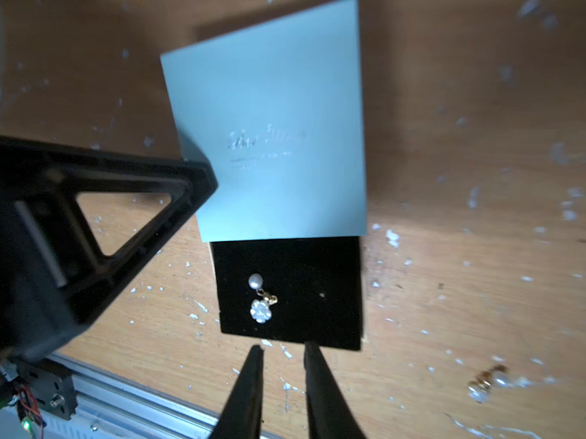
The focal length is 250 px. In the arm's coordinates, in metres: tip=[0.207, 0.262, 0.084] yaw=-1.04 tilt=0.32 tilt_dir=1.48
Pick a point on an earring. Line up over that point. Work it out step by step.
Earring: pixel (263, 304)
Where the gripper would land: (305, 296)
Offset right in the picture: about -0.024 m
Offset up in the picture: about -0.009 m
Picture right, in the arm's axes = (cos(yaw), sin(yaw)) = (cos(-1.04), sin(-1.04)) = (0.506, -0.862)
Picture up, in the arm's axes = (-sin(yaw), cos(yaw)) = (0.862, 0.506)
Move = offset right * picture right + offset up * picture up = -0.024 * (0.506, -0.862) + (-0.009) * (0.862, 0.506) = (-0.020, 0.016) m
Goal = tip + move = (0.207, 0.262) + (-0.020, 0.016) = (0.187, 0.278) m
Distance to move = sqrt((-0.020)^2 + 0.016^2) = 0.026 m
Already lined up (within 0.02 m)? 0.026 >= 0.02, so no
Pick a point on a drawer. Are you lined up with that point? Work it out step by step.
Drawer: pixel (325, 266)
Where the gripper would land: (305, 296)
Offset right in the picture: about 0.009 m
Offset up in the picture: about 0.018 m
Picture right, in the arm's axes = (cos(yaw), sin(yaw)) = (cos(-1.04), sin(-1.04)) = (0.506, -0.862)
Picture up, in the arm's axes = (-sin(yaw), cos(yaw)) = (0.862, 0.506)
Move = offset right * picture right + offset up * picture up = 0.009 * (0.506, -0.862) + 0.018 * (0.862, 0.506) = (0.020, 0.001) m
Goal = tip + move = (0.207, 0.262) + (0.020, 0.001) = (0.227, 0.263) m
Distance to move = sqrt(0.020^2 + 0.001^2) = 0.02002 m
Lined up (within 0.02 m)? 0.02002 >= 0.02, so no
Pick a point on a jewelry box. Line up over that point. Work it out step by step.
Jewelry box: pixel (265, 96)
Where the gripper would land: (305, 296)
Offset right in the picture: about -0.022 m
Offset up in the picture: about 0.094 m
Picture right, in the arm's axes = (cos(yaw), sin(yaw)) = (cos(-1.04), sin(-1.04)) = (0.506, -0.862)
Picture up, in the arm's axes = (-sin(yaw), cos(yaw)) = (0.862, 0.506)
Move = offset right * picture right + offset up * picture up = -0.022 * (0.506, -0.862) + 0.094 * (0.862, 0.506) = (0.070, 0.067) m
Goal = tip + move = (0.207, 0.262) + (0.070, 0.067) = (0.277, 0.329) m
Distance to move = sqrt(0.070^2 + 0.067^2) = 0.097 m
Already lined up (within 0.02 m)? 0.097 >= 0.02, so no
